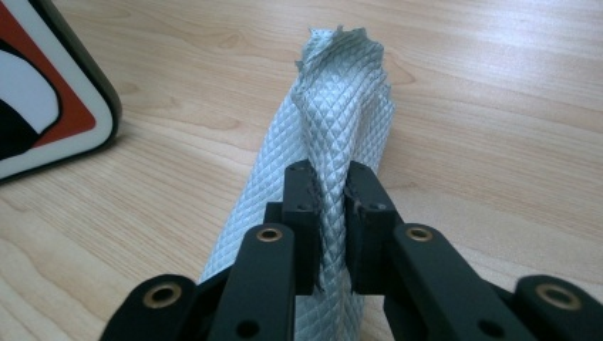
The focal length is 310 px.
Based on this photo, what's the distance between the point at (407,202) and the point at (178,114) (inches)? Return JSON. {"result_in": 5.5}
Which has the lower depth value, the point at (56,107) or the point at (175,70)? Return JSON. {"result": "point at (56,107)"}
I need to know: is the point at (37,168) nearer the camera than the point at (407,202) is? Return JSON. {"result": false}
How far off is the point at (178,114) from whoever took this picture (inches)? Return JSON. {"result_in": 7.4}
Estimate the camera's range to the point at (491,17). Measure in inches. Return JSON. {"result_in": 7.2}
